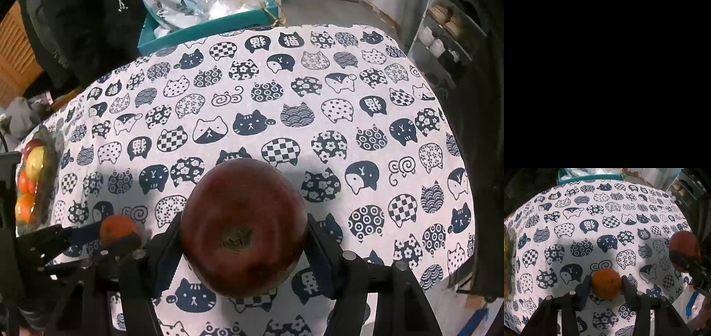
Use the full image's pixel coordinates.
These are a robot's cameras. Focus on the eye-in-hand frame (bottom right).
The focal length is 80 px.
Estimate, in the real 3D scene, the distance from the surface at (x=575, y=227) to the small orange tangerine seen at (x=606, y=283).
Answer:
approx 122mm
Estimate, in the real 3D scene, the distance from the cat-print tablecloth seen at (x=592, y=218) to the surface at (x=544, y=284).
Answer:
approx 160mm
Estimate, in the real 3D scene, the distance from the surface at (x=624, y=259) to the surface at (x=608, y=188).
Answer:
approx 218mm
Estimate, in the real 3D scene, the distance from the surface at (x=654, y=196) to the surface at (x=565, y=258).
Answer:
approx 378mm
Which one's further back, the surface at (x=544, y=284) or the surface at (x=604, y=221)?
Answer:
The surface at (x=604, y=221) is farther.
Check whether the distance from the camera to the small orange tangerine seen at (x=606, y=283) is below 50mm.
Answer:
no
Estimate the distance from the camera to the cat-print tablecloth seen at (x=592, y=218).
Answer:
The cat-print tablecloth seen at (x=592, y=218) sits about 169mm away.
